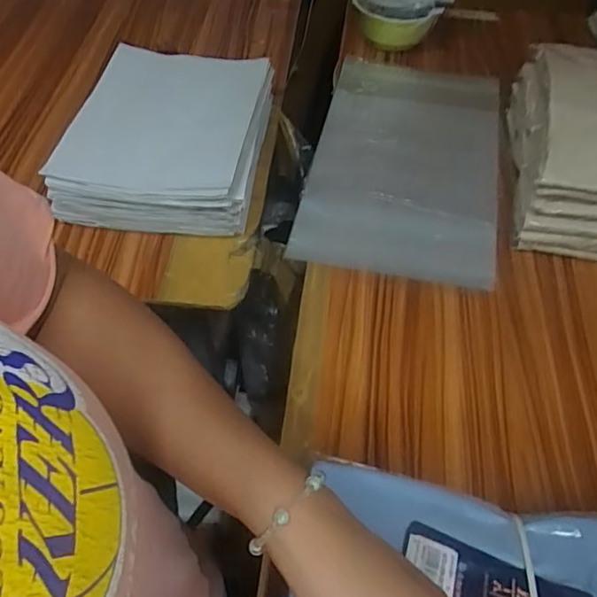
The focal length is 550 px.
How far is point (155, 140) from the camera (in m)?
0.636
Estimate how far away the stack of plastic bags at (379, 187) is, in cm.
69.8
